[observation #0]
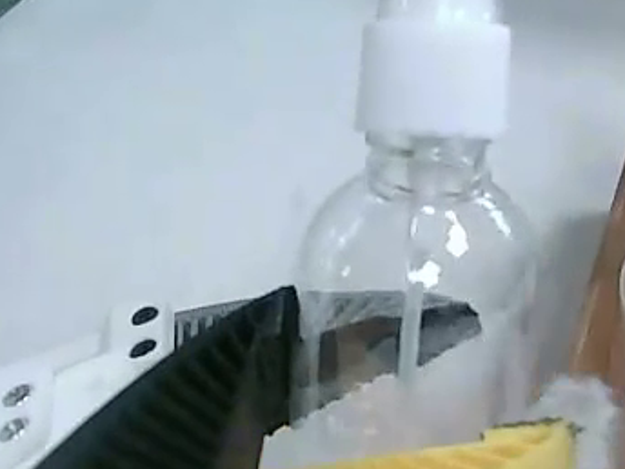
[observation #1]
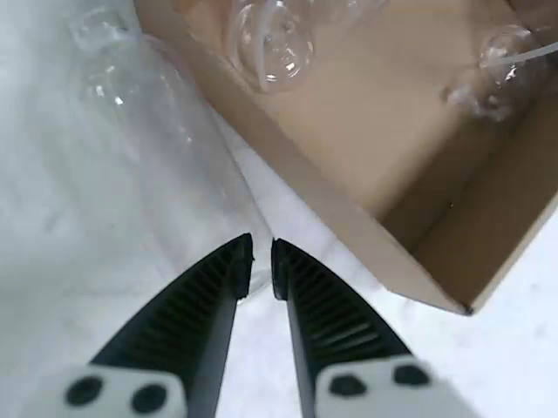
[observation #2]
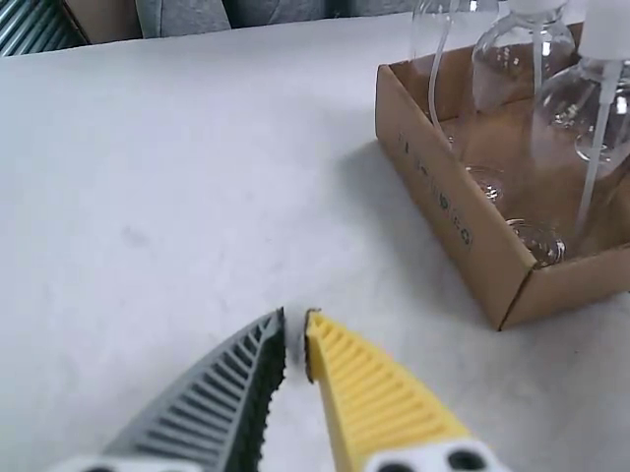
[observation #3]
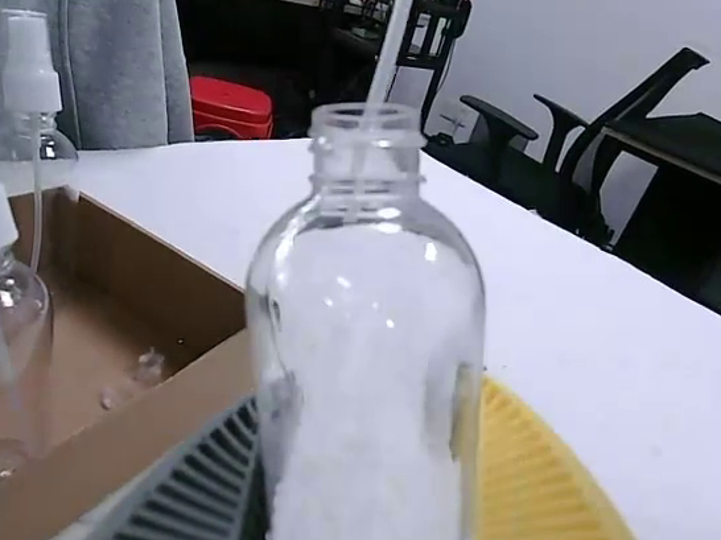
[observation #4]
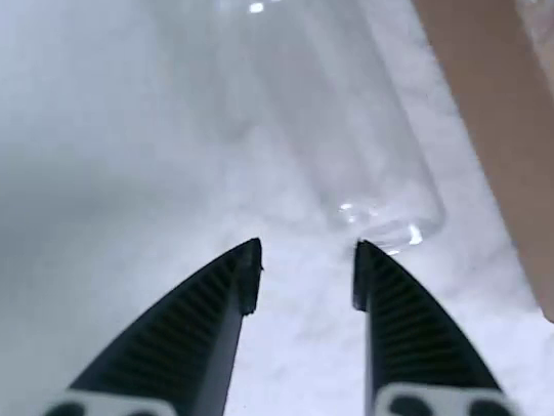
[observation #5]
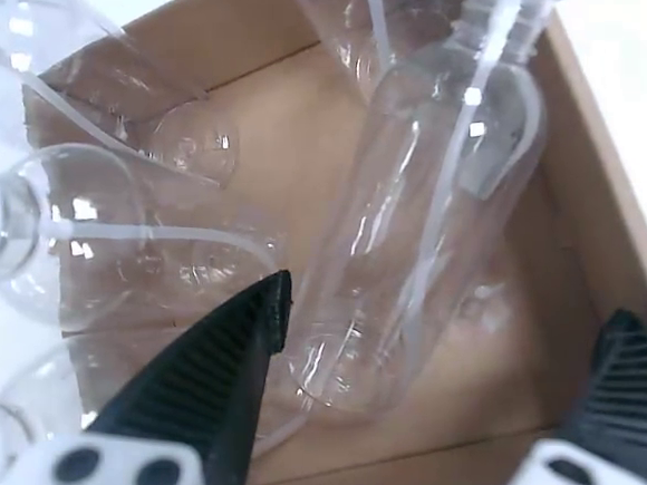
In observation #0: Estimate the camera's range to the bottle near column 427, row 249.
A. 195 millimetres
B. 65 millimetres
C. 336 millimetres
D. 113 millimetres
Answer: D
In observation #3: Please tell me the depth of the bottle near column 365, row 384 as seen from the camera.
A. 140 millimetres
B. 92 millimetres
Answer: B
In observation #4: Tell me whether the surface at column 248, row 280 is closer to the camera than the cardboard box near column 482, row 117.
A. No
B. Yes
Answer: B
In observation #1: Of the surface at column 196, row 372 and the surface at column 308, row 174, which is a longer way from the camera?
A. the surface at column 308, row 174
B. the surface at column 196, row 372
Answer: A
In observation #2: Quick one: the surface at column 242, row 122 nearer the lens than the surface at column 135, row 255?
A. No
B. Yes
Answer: A
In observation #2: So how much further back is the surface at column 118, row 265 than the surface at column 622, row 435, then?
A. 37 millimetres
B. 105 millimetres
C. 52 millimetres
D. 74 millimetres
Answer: D
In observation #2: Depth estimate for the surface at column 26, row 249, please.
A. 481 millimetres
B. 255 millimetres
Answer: B
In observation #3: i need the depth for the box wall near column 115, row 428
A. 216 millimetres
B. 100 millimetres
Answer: A
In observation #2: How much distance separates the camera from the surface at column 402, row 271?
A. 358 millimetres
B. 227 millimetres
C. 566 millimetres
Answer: B
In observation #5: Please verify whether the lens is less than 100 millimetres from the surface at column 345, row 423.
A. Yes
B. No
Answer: B
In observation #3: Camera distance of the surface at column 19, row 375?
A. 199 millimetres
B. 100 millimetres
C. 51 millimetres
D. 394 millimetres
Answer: A
